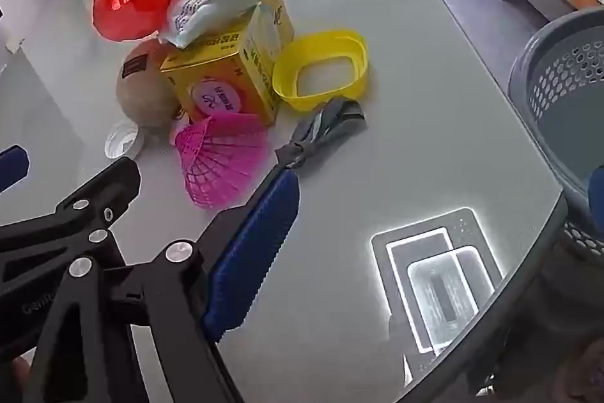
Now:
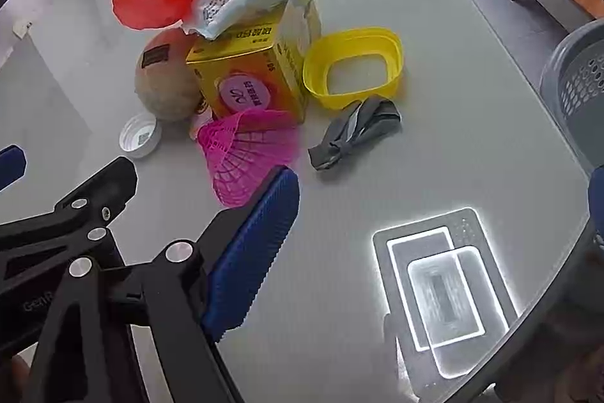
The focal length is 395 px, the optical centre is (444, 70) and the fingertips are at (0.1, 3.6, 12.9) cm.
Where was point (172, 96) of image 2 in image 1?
[150, 104]
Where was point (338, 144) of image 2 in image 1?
[303, 145]
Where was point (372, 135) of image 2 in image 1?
[336, 135]
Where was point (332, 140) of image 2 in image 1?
[298, 141]
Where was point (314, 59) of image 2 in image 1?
[285, 63]
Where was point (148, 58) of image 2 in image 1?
[128, 68]
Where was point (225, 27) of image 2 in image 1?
[195, 35]
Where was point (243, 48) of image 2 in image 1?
[212, 55]
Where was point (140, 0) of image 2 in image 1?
[116, 13]
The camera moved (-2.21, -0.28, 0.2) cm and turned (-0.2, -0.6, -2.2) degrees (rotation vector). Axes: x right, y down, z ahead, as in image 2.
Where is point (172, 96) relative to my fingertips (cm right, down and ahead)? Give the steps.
Match in image 1: (150, 104)
Lens distortion: too large to triangulate
Estimated depth ~ 23.2 cm
Right of the camera ~ -19.4 cm
Down from the camera ~ 1.9 cm
Offset = (right, down, depth) - fingertips = (-19.4, 1.9, 23.2) - (0.1, 3.6, 12.9) = (-19.5, -1.7, 10.3) cm
Is that point where the fingertips would close? no
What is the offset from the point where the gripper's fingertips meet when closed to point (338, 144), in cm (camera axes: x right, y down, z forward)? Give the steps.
Match in image 1: (303, 145)
Lens distortion: too large to triangulate
Estimated depth ~ 23.5 cm
Right of the camera ~ -6.5 cm
Down from the camera ~ 4.6 cm
Offset = (right, down, depth) - fingertips = (-6.5, 4.6, 23.5) - (0.1, 3.6, 12.9) = (-6.6, 1.0, 10.6) cm
Is that point where the fingertips would close? no
